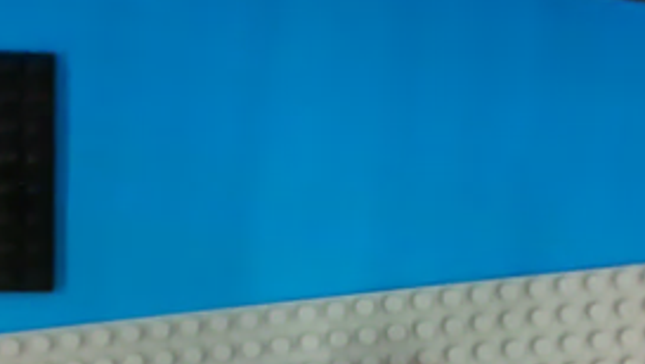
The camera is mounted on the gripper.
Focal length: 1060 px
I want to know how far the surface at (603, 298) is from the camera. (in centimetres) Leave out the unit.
29.8
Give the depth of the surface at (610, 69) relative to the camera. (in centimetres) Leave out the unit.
29.5
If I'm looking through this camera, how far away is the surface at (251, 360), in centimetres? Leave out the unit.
29.5
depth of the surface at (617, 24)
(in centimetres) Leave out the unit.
29.5
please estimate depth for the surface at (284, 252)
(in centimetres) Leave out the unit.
29.4
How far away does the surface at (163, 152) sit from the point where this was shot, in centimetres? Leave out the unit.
29.1
